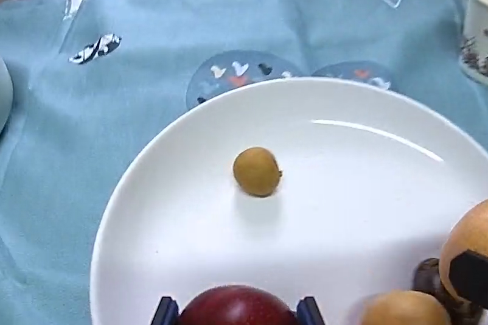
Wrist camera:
Operator: In the displayed image, does the white plate located at (297, 116) lie down or up relative to the small yellow-green fruit located at (259, 171)?
Robot: Up.
Operator: Check this for me: is the small yellow-green fruit located at (259, 171) narrower than 0.016 meters? Write 1 for yes and 0 for no.
Robot: 0
